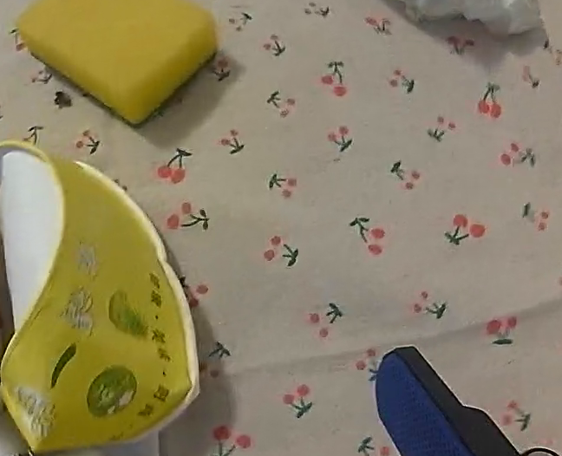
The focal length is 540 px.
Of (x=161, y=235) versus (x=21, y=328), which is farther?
(x=161, y=235)

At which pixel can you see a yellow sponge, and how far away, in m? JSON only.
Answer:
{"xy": [117, 36], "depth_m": 0.220}

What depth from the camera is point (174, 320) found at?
175 mm

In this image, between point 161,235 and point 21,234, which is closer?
point 21,234

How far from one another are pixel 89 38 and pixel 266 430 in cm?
18.3

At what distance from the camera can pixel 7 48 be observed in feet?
0.870

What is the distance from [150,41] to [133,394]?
0.492 ft

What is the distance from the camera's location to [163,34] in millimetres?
220

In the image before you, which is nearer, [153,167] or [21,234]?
[21,234]

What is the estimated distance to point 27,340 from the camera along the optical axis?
127 mm

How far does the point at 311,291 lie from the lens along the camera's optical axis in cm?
21.0

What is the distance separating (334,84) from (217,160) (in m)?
0.067

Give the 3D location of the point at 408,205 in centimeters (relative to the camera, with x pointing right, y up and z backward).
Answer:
(5.4, 0.9, -22.3)

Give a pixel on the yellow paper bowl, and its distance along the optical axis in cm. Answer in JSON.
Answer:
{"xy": [91, 331], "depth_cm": 13.8}

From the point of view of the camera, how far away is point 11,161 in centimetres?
15.8

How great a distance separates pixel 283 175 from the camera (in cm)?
23.1

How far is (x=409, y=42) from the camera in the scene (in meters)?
0.253

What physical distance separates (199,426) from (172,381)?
3.9 cm

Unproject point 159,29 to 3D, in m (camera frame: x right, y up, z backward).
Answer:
(-0.052, 0.089, -0.222)
